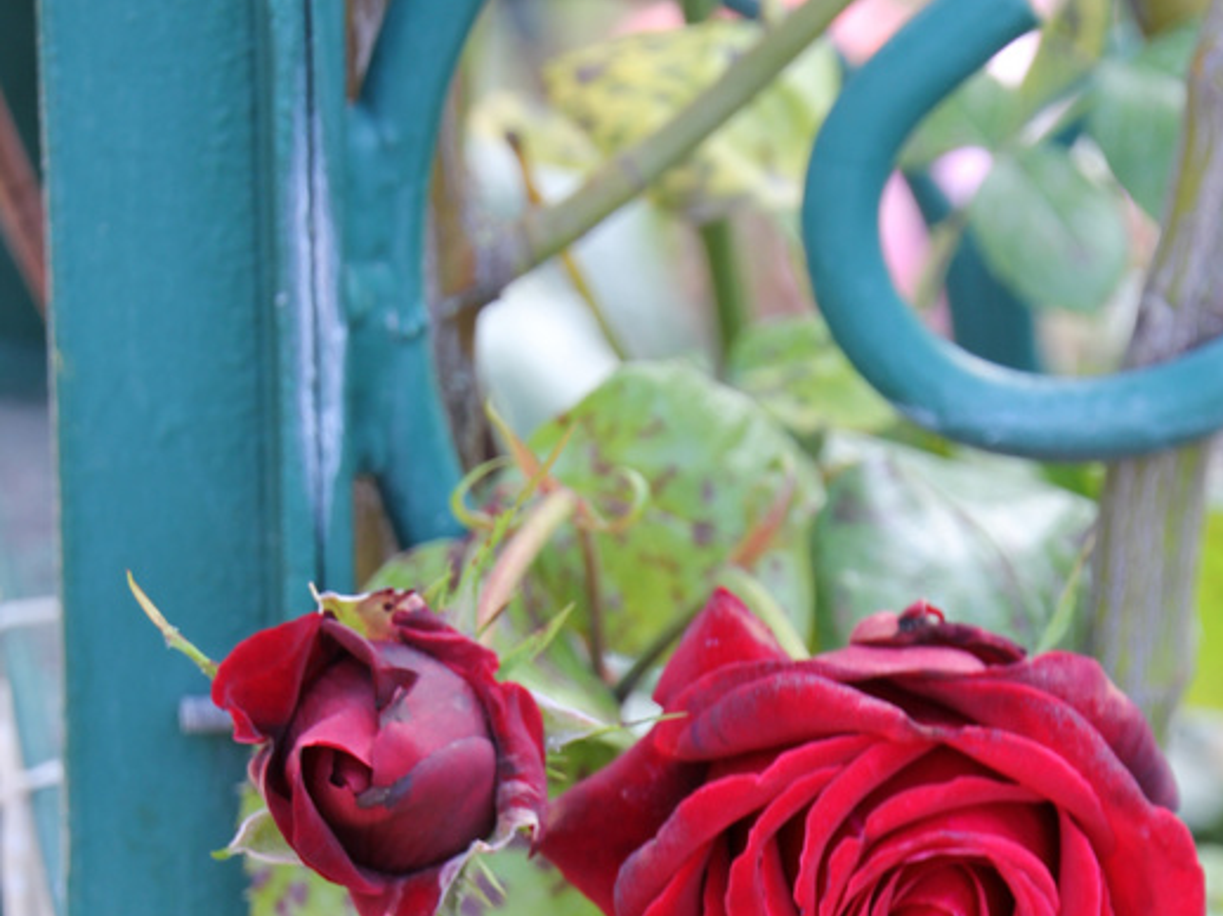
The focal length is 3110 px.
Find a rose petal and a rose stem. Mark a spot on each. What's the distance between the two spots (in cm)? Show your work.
Rose petal: at (411, 806), depth ≈ 34.5 cm
Rose stem: at (1148, 662), depth ≈ 44.2 cm
Gap in the image plane ≈ 9.4 cm
Depth gap = 44.2 - 34.5 = 9.7 cm
Distance = √(gap in the image plane² + depth gap²) = √(9.4² + 9.7²) = 13.5 cm
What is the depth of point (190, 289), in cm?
40.3
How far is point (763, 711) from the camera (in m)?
0.364
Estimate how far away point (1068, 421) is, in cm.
42.1
